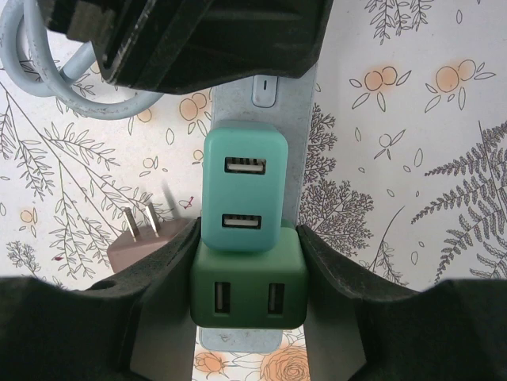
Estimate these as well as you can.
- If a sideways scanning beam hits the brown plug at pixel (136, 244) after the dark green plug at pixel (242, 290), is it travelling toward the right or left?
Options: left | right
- left
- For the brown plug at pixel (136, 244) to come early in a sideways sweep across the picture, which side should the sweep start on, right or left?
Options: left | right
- left
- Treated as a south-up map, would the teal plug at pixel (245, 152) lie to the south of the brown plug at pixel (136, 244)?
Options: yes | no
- yes
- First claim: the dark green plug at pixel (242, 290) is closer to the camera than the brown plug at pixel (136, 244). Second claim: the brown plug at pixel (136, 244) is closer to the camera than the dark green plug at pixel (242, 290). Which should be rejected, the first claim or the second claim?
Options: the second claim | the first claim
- the second claim
